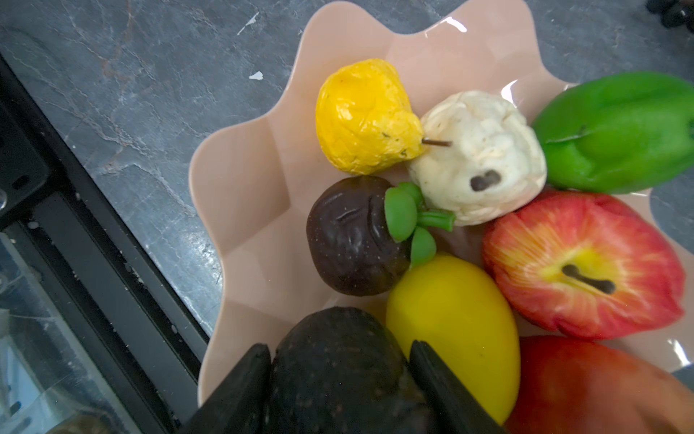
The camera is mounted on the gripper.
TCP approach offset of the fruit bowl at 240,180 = 0.055 m
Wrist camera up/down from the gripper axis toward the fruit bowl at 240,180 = up
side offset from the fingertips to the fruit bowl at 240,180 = 0.048 m to the left
